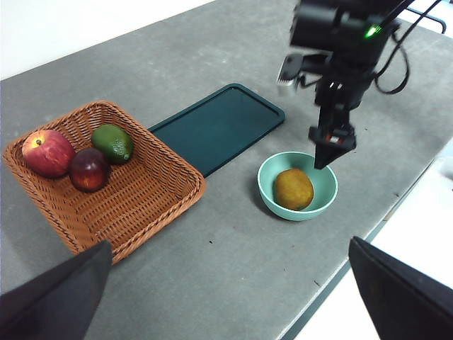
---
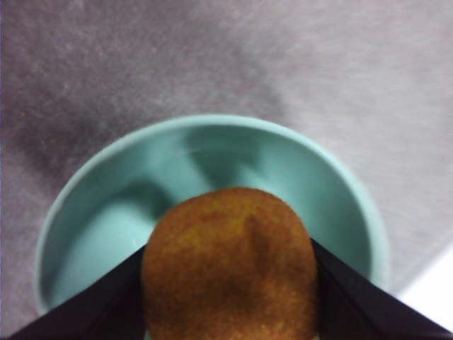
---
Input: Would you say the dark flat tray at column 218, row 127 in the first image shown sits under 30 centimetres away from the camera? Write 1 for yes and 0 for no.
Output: 0
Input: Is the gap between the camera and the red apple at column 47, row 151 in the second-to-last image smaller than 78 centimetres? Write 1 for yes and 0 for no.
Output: 1
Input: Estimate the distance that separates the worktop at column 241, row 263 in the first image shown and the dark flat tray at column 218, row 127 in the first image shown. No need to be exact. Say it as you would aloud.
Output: Twenty-nine centimetres
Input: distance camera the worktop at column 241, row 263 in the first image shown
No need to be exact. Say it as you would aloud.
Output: Forty-six centimetres
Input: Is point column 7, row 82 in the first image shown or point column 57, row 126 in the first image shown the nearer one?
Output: Point column 57, row 126 in the first image shown
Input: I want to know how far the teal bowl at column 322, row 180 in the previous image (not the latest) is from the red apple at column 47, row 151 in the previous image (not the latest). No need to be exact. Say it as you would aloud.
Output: Forty-three centimetres
